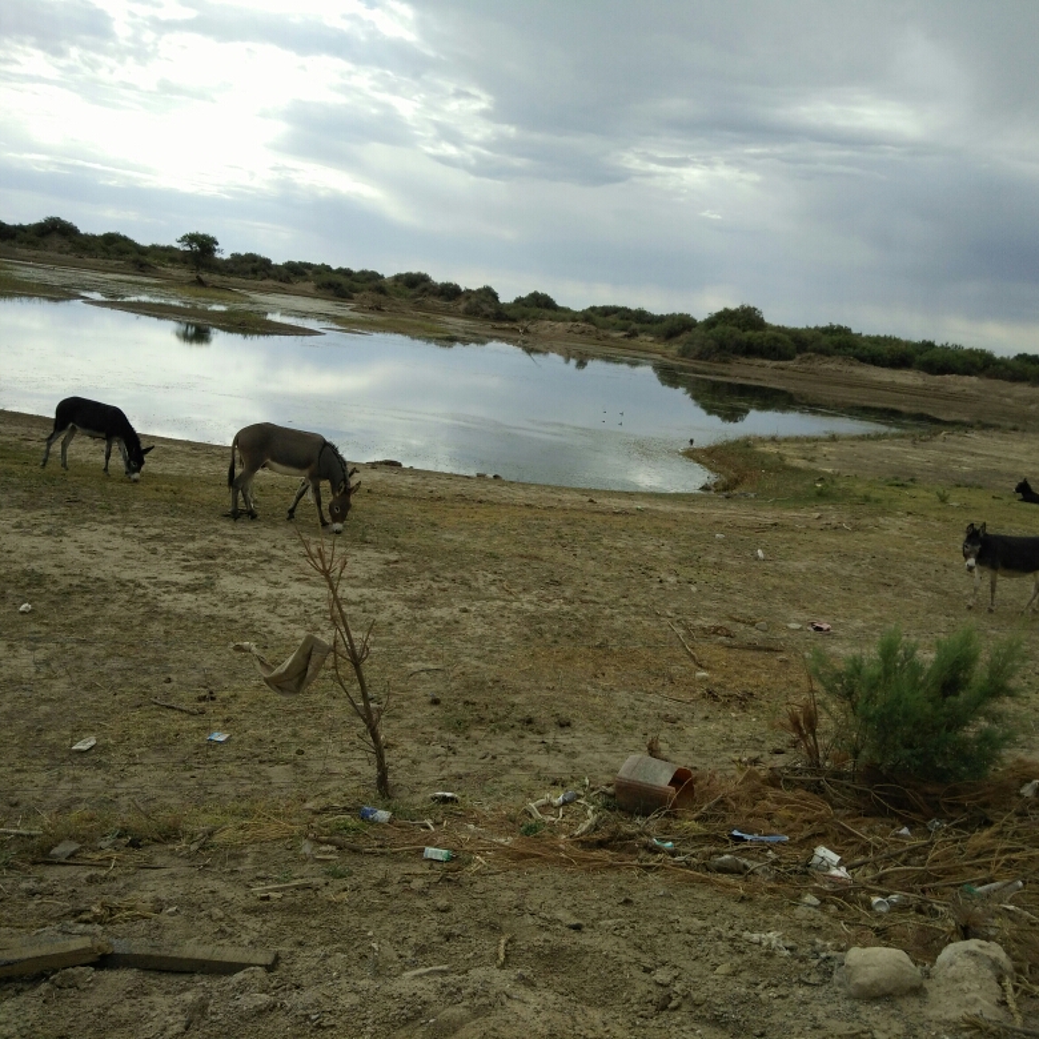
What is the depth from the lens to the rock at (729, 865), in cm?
611.3
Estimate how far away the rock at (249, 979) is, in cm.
445.3
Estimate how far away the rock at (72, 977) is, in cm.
436.3
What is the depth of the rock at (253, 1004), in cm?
427.7
